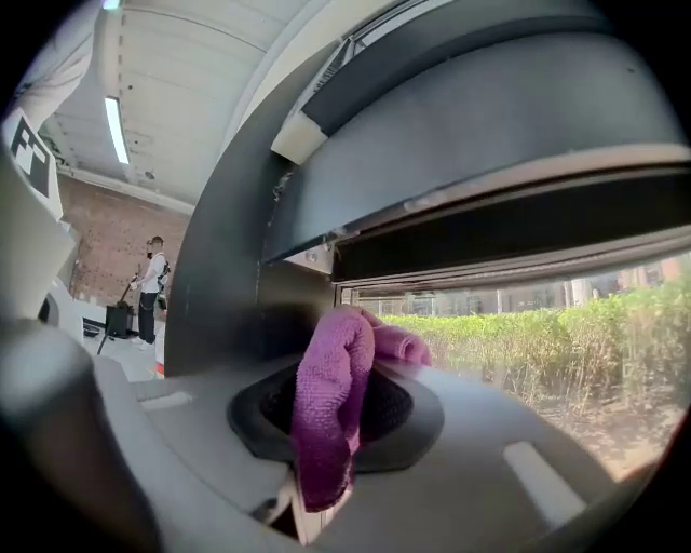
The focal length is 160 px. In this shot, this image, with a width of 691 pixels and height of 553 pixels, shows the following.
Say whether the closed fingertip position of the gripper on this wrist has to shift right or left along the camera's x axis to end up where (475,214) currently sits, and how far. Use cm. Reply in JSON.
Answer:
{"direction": "right", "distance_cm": 7.9}

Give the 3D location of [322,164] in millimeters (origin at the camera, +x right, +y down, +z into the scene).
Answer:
(-12, -61, 84)

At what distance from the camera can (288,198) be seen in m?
0.099

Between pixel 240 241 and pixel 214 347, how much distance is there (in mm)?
66

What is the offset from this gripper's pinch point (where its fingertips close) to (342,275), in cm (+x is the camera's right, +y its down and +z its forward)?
(0.6, -4.9, 2.2)

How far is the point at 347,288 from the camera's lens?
14.6cm

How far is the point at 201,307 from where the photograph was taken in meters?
0.073

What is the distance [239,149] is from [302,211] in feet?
0.266

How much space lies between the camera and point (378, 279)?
11.2 cm

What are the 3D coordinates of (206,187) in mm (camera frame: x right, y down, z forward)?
(-86, -53, 78)

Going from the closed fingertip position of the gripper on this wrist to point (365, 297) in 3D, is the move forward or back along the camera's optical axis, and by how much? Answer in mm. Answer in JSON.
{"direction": "forward", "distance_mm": 47}

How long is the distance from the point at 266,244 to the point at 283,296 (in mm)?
38

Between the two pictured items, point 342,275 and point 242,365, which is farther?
point 342,275

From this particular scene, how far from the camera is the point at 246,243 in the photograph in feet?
0.312

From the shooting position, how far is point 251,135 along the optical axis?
0.096m

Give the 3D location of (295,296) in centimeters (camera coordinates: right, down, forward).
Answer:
(-3.6, 1.9, 11.7)

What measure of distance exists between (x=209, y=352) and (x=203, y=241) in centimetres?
6.5

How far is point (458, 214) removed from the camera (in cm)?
7.9

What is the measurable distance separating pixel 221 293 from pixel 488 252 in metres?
0.148

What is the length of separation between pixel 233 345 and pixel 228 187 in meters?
0.101

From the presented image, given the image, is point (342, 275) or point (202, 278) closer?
point (202, 278)

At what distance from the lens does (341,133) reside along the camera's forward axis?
0.269 feet

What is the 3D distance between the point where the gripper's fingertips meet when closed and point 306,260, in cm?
6.5

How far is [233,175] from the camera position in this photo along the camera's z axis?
89 millimetres
